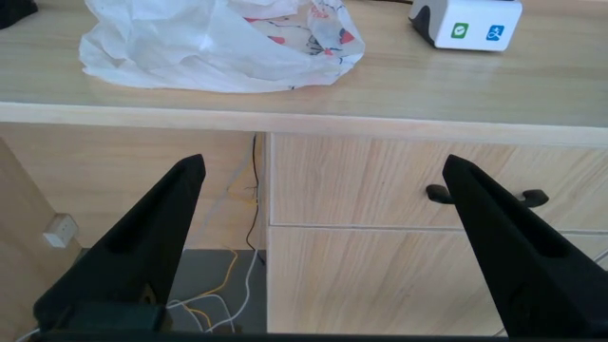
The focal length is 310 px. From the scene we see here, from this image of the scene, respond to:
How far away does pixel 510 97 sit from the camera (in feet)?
1.00

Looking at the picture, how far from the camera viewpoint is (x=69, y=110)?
9.52 inches

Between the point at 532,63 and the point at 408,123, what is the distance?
243mm

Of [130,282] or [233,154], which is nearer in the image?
[130,282]

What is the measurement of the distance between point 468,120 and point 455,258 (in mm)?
216

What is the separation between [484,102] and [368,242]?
0.19 meters

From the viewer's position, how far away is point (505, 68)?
14.20 inches

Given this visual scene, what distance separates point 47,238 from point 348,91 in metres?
1.19

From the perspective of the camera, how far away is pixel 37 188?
3.173 feet

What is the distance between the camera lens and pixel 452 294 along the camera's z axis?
47.9 centimetres

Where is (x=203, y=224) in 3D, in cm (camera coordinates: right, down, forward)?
(-36.7, 17.4, 114.1)

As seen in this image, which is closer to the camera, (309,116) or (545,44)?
(309,116)

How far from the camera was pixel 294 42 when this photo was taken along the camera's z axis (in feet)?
1.22

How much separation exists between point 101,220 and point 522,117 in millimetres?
1249

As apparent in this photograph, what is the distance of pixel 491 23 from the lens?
374 millimetres

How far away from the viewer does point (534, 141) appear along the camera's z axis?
0.887ft

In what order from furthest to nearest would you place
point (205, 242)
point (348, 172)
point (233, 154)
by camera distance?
point (205, 242) > point (233, 154) > point (348, 172)

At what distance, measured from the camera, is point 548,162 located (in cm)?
29.3

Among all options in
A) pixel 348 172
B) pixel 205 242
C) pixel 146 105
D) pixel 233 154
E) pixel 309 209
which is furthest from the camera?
pixel 205 242

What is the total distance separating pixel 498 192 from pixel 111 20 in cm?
32.1

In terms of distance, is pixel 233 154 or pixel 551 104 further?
pixel 233 154

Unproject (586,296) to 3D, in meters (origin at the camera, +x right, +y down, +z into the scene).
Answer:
(0.063, 0.027, 0.070)

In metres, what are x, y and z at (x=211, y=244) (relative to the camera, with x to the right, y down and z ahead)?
(-0.365, 0.265, 1.227)
